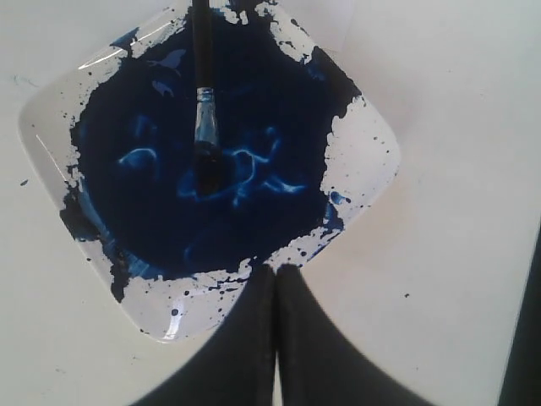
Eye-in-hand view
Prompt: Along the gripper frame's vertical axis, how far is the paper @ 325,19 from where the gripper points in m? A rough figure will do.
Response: Up by 0.08m

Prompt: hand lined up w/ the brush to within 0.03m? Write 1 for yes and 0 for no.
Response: 0

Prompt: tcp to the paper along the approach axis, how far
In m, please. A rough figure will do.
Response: 0.30m

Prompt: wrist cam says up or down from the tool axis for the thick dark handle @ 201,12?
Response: Up

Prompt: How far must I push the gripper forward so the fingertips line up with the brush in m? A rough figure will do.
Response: 0.22m

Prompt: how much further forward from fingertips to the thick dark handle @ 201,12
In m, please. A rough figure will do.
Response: 0.29m

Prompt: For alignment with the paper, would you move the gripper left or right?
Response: Right

